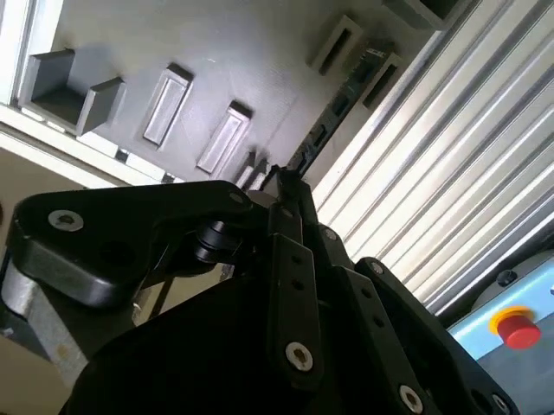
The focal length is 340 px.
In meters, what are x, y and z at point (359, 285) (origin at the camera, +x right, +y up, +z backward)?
(0.023, -0.021, -0.093)

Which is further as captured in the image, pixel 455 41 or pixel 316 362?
pixel 455 41

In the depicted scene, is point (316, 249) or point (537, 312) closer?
point (316, 249)

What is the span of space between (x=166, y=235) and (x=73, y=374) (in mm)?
38

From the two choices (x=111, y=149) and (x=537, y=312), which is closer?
(x=111, y=149)

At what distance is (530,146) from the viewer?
26.4 cm

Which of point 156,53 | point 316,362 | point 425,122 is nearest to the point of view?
point 316,362

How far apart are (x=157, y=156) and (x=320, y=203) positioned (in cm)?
13.6

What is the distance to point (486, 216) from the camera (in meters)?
0.295

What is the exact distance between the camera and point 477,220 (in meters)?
0.297

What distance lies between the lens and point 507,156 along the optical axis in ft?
0.878

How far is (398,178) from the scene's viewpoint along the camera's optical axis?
278 mm

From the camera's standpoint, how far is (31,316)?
0.069 m

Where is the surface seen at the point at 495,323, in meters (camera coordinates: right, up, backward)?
(0.193, -0.103, -0.298)

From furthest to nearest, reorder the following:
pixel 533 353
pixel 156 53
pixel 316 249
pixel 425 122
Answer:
pixel 533 353, pixel 425 122, pixel 156 53, pixel 316 249

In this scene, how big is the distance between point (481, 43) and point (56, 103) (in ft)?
0.930

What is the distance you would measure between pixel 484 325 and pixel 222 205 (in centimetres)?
30.3

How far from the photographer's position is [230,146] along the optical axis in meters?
0.250

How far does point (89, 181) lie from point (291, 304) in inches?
10.33

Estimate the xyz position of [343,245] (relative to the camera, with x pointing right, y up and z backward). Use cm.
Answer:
(2.4, -1.4, -12.2)

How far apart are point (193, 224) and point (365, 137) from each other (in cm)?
19.8

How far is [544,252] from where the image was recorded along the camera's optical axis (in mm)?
292

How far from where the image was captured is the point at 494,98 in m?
0.246
